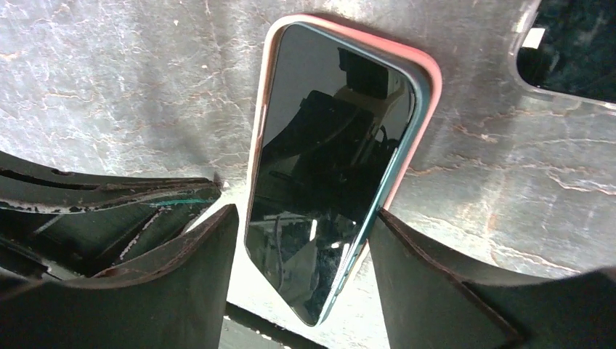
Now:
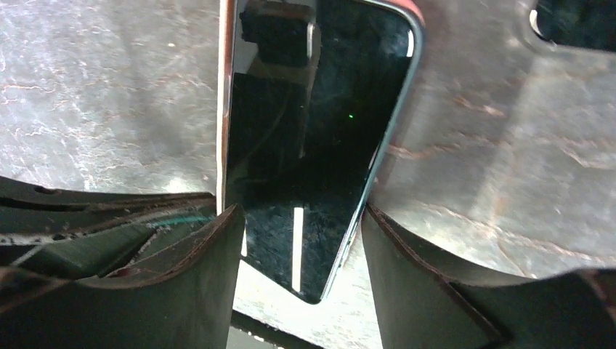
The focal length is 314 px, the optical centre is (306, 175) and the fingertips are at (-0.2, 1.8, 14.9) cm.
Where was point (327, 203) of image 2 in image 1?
[339, 213]
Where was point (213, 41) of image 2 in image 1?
[243, 65]
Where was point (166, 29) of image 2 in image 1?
[201, 53]
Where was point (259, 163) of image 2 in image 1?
[282, 172]
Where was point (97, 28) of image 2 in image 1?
[138, 49]
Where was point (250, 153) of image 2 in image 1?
[273, 164]
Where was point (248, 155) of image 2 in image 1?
[271, 165]
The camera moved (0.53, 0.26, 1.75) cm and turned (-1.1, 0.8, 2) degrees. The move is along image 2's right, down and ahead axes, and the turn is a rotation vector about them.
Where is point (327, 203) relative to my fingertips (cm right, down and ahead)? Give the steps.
Same point in image 1: (339, 213)
Lens distortion: small
Without the rotation = (339, 213) rotated by (1.1, -0.8, -2) degrees = (336, 206)
Disparity in x = 336 - 327 = 9 px, too small to triangulate
Depth by eye: about 14.4 cm
Right of the camera = (x - centre x) * depth / focal length = (327 - 306) * 14.4 / 314 = 1.0 cm
Down from the camera = (y - centre y) * depth / focal length = (203 - 175) * 14.4 / 314 = 1.3 cm
Offset = (right, down, depth) - fingertips = (1.0, 1.3, 14.4) - (-0.2, 1.8, 14.9) = (1.2, -0.5, -0.5) cm
If I closed now, would that point be between the fingertips? yes
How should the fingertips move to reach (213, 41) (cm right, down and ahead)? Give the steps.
Same point in image 1: (243, 65)
Lens distortion: small
Without the rotation = (243, 65) rotated by (1.1, -0.8, -2) degrees = (234, 60)
Disparity in x = 234 - 213 = 21 px
Pixels from centre = 234 - 306 = -72 px
Depth = (focal length * move right - pixels from centre * move ahead) / disparity = (314 * 0.53 - (-72) * 1.75) / 21 = (166.42 - (-126)) / 21 = 292.42 / 21 = 13.9 cm
Right of the camera = (x - centre x) * depth / focal length = (213 - 306) * 13.9 / 314 = -4.1 cm
Down from the camera = (y - centre y) * depth / focal length = (41 - 175) * 13.9 / 314 = -5.9 cm
Offset = (right, down, depth) - fingertips = (-4.1, -5.9, 13.9) - (-0.2, 1.8, 14.9) = (-3.9, -7.7, -1.0) cm
If I closed now, would that point be between the fingertips? no
